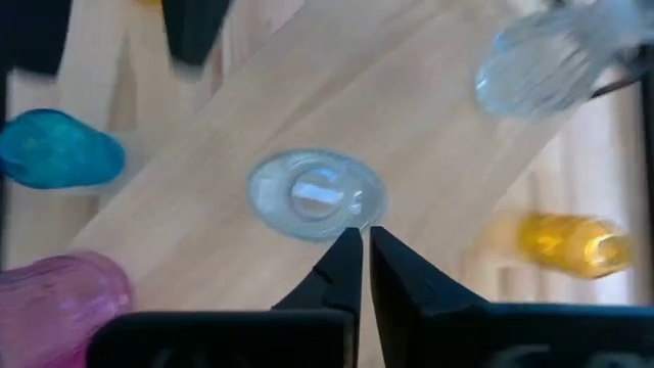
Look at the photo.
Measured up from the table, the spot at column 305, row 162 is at 0.000 m.
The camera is 0.227 m above the table.
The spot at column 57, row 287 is 0.045 m above the table.
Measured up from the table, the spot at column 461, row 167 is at 0.000 m.
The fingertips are 0.118 m off the table.
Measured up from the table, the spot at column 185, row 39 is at 0.132 m.
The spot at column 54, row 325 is 0.058 m above the table.
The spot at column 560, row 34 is 0.077 m above the table.
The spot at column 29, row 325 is 0.068 m above the table.
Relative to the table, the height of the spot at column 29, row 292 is 0.058 m.
